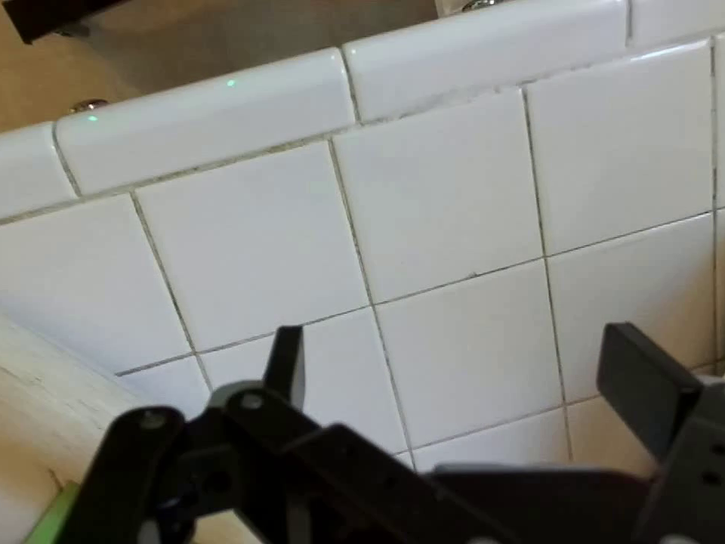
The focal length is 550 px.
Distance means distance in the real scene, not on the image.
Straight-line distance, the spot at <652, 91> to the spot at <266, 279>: 0.25 m.
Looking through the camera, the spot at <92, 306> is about 0.32 m away.
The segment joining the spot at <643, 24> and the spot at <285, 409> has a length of 0.30 m.
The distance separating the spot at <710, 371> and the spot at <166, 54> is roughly 0.77 m.
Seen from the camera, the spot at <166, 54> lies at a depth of 0.80 m.
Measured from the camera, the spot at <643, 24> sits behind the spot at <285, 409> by 0.19 m.
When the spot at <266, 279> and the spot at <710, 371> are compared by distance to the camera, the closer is the spot at <266, 279>.
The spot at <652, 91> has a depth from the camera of 0.32 m.
